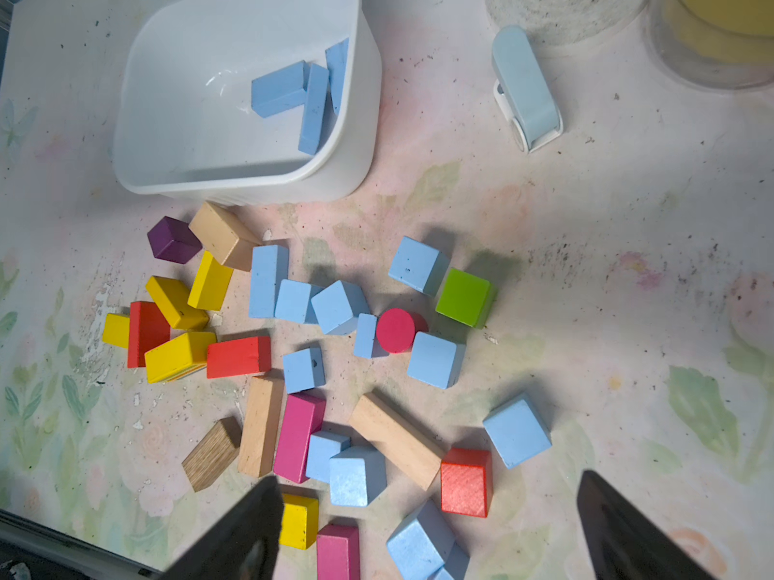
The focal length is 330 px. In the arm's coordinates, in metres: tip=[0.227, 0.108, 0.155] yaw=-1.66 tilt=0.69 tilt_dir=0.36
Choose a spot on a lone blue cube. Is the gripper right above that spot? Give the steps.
Lone blue cube: pixel (517, 430)
Spot straight below the gripper: (487, 415)
Gap right in the image ~ 0.019 m
Gap up in the image ~ -0.007 m
Image right, in the arm's axes = (cos(yaw), sin(yaw)) = (cos(-1.66), sin(-1.66)) = (-0.089, -0.996)
Image up, in the arm's axes = (-sin(yaw), cos(yaw)) = (0.996, -0.089)
Move = gap right * image right + gap up * image up = 0.019 * (-0.089, -0.996) + (-0.007) * (0.996, -0.089) = (-0.009, -0.018) m
New position = tip + move = (0.227, 0.108) + (-0.009, -0.018) = (0.218, 0.090) m
Length of the move = sqrt((-0.009)**2 + (-0.018)**2) = 0.02012 m
Lined up (within 0.02 m)? 0.02012 >= 0.02, so no
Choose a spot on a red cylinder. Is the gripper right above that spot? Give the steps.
Red cylinder: pixel (398, 330)
Spot straight below the gripper: (487, 415)
Gap right in the image ~ -0.060 m
Gap up in the image ~ 0.050 m
Image right, in the arm's axes = (cos(yaw), sin(yaw)) = (cos(-1.66), sin(-1.66)) = (-0.089, -0.996)
Image up, in the arm's axes = (-sin(yaw), cos(yaw)) = (0.996, -0.089)
Move = gap right * image right + gap up * image up = -0.060 * (-0.089, -0.996) + 0.050 * (0.996, -0.089) = (0.055, 0.055) m
New position = tip + move = (0.227, 0.108) + (0.055, 0.055) = (0.282, 0.163) m
Length of the move = sqrt(0.055**2 + 0.055**2) = 0.078 m
Lined up (within 0.02 m)? 0.078 >= 0.02, so no
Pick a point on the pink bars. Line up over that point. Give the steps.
Pink bars: pixel (297, 436)
Spot straight below the gripper: (487, 415)
Gap right in the image ~ -0.154 m
Gap up in the image ~ -0.028 m
Image right, in the arm's axes = (cos(yaw), sin(yaw)) = (cos(-1.66), sin(-1.66)) = (-0.089, -0.996)
Image up, in the arm's axes = (-sin(yaw), cos(yaw)) = (0.996, -0.089)
Move = gap right * image right + gap up * image up = -0.154 * (-0.089, -0.996) + (-0.028) * (0.996, -0.089) = (-0.014, 0.156) m
New position = tip + move = (0.227, 0.108) + (-0.014, 0.156) = (0.213, 0.264) m
Length of the move = sqrt((-0.014)**2 + 0.156**2) = 0.157 m
Lined up before moving (within 0.02 m)? 0.157 >= 0.02, so no
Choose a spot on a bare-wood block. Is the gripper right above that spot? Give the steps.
Bare-wood block: pixel (224, 236)
Spot straight below the gripper: (487, 415)
Gap right in the image ~ -0.230 m
Gap up in the image ~ 0.130 m
Image right, in the arm's axes = (cos(yaw), sin(yaw)) = (cos(-1.66), sin(-1.66)) = (-0.089, -0.996)
Image up, in the arm's axes = (-sin(yaw), cos(yaw)) = (0.996, -0.089)
Move = gap right * image right + gap up * image up = -0.230 * (-0.089, -0.996) + 0.130 * (0.996, -0.089) = (0.150, 0.218) m
New position = tip + move = (0.227, 0.108) + (0.150, 0.218) = (0.377, 0.326) m
Length of the move = sqrt(0.150**2 + 0.218**2) = 0.265 m
Lined up (within 0.02 m)? 0.265 >= 0.02, so no
